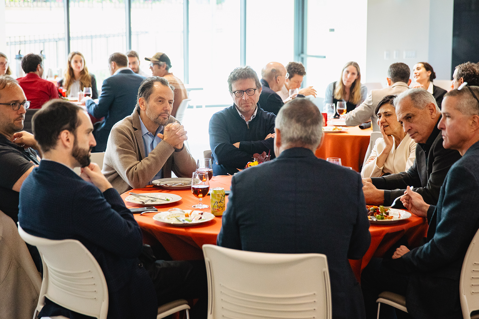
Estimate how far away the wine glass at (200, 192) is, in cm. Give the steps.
Edges: (200, 171), (200, 208)
True size ≈ 18.5 cm
Size in pixels = 208 - 171 = 37 px
Focal length ≈ 430 px
Distance from the camera = focal length · true size / size in pixels = 430 · 18.5 / 37 = 215.0 cm
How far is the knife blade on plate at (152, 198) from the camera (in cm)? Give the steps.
Edges: (130, 194), (170, 199)
True size ≈ 22.3 cm
Size in pixels = √((170 - 130)² + (199 - 194)²) = 40 px
Distance from the camera = focal length · true size / size in pixels = 430 · 22.3 / 40 = 239.7 cm
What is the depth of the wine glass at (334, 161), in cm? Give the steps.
Edges: (326, 158), (341, 163)
True size ≈ 8.3 cm
Size in pixels = √((341 - 326)² + (163 - 158)²) = 16 px
Distance from the camera = focal length · true size / size in pixels = 430 · 8.3 / 16 = 223.1 cm
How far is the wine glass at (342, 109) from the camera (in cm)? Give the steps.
Edges: (340, 101), (341, 117)
True size ≈ 20.7 cm
Size in pixels = √((341 - 340)² + (117 - 101)²) = 16 px
Distance from the camera = focal length · true size / size in pixels = 430 · 20.7 / 16 = 556.3 cm
